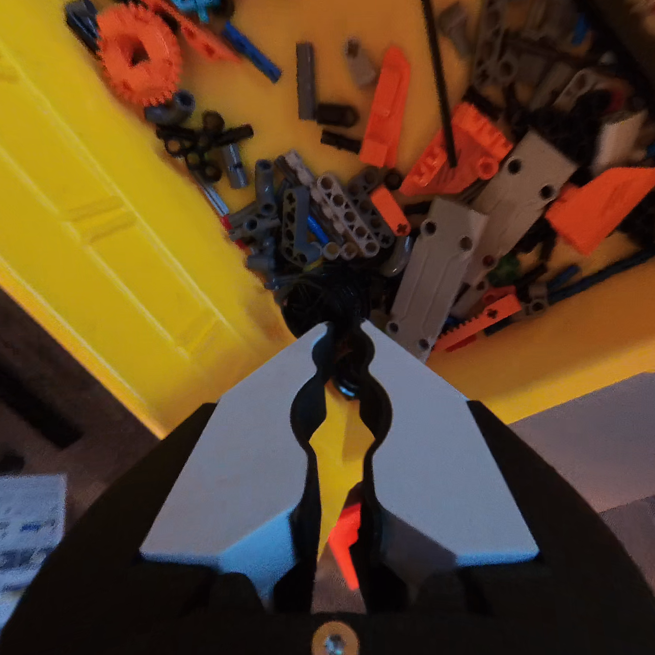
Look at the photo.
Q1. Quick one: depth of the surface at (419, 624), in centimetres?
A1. about 4.9 cm

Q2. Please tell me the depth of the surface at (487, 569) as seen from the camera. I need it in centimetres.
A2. about 5.8 cm

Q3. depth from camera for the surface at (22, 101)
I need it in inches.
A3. about 5.1 in

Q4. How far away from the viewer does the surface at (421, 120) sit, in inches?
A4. about 6.6 in

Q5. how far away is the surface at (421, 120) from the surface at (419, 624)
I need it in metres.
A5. about 0.170 m

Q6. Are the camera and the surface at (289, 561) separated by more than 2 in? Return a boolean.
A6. true

